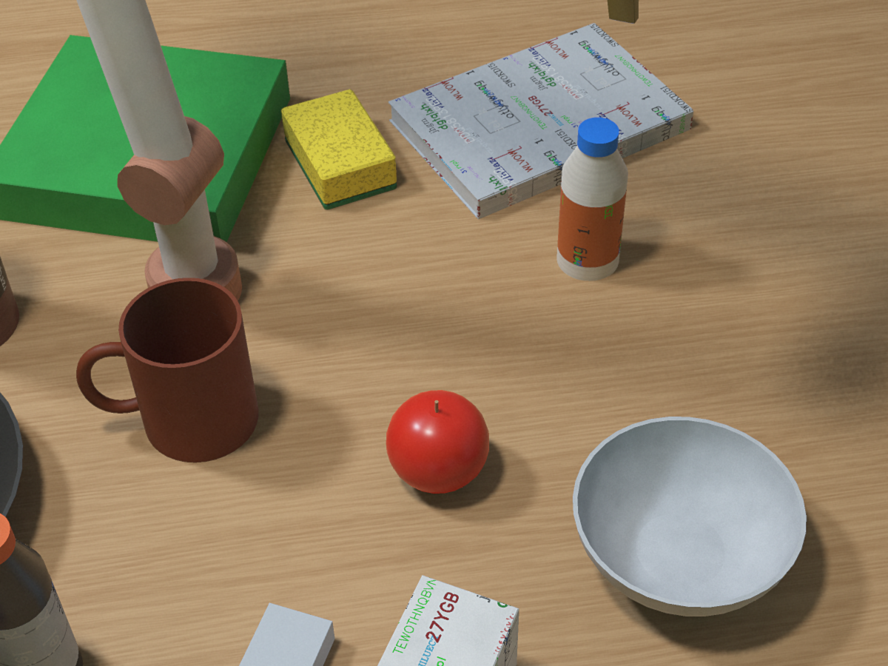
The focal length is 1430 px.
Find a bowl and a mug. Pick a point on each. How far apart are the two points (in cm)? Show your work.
Bowl: pixel (688, 515), depth ≈ 96.9 cm
Mug: pixel (187, 394), depth ≈ 95.5 cm
Difference in the image plane ≈ 34.8 cm
Depth difference = 96.9 - 95.5 = 1.4 cm
Total distance = √(difference in the image plane² + depth difference²) = √(34.8² + 1.4²) = 34.8 cm
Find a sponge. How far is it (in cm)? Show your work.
Location: (339, 149)
Edge pixels: (301, 170), (376, 127)
Size in pixels = √((376 - 301)² + (170 - 127)²) = 86 px
Physical size ≈ 7.2 cm
Depth = focal length · physical size / size in pixels = 1430 · 7.2 / 86 = 119.7 cm
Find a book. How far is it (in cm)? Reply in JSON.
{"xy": [534, 116], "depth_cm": 122.9}
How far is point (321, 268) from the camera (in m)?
1.139
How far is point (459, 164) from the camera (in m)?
1.189
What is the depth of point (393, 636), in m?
0.838
